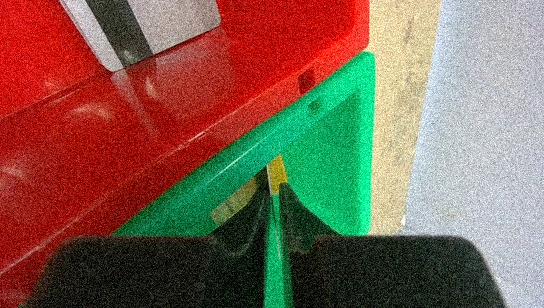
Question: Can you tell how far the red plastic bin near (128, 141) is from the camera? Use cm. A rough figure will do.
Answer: 7 cm

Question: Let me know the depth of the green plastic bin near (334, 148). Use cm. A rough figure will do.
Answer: 15 cm

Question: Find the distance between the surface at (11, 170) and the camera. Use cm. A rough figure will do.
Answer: 7 cm

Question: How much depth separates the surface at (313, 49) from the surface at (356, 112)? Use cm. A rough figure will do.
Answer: 3 cm

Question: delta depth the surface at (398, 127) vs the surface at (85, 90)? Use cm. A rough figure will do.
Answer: 25 cm

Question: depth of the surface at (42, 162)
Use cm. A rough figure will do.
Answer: 7 cm

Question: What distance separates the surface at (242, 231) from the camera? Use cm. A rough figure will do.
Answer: 8 cm

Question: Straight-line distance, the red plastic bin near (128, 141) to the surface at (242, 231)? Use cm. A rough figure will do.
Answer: 4 cm

